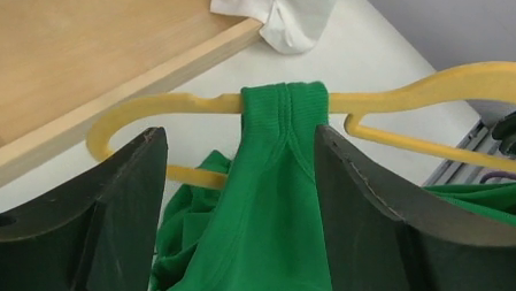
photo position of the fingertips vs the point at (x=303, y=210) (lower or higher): higher
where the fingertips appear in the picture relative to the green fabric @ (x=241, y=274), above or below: above
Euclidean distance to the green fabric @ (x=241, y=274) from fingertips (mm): 171
